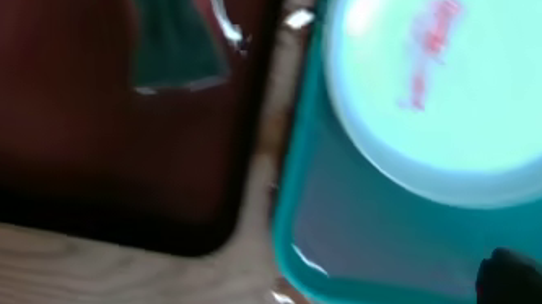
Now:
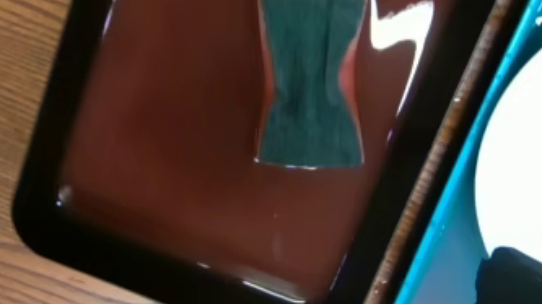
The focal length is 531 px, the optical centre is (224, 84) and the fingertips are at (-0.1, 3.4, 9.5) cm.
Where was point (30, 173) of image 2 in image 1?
out of view
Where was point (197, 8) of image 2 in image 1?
out of view
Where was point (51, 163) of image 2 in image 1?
out of view
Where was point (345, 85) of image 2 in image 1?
[197, 4]
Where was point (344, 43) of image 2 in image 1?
out of view
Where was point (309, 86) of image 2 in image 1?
[164, 11]
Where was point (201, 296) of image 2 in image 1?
[106, 227]
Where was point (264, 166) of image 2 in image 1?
[143, 96]
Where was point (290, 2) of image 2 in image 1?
out of view
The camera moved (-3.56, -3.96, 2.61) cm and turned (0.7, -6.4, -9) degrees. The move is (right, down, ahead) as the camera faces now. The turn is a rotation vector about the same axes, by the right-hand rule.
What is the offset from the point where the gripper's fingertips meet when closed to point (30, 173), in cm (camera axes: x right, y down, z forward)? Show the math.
Match in image 1: out of view, so can't triangulate
Estimated depth: about 28.8 cm
Right of the camera = (x - centre x) * depth / focal length = (30 - 224) * 28.8 / 531 = -10.5 cm
Down from the camera = (y - centre y) * depth / focal length = (173 - 84) * 28.8 / 531 = 4.8 cm
Offset = (right, down, depth) - fingertips = (-10.5, 4.8, 28.8) - (-0.1, 3.4, 9.5) = (-10.4, 1.4, 19.3) cm
Between the fingers? no
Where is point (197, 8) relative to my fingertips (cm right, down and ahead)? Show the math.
Match in image 1: out of view, so can't triangulate
Estimated depth: about 28.9 cm
Right of the camera = (x - centre x) * depth / focal length = (197 - 224) * 28.9 / 531 = -1.5 cm
Down from the camera = (y - centre y) * depth / focal length = (8 - 84) * 28.9 / 531 = -4.1 cm
Offset = (right, down, depth) - fingertips = (-1.5, -4.1, 28.9) - (-0.1, 3.4, 9.5) = (-1.4, -7.5, 19.4) cm
Between the fingers? no
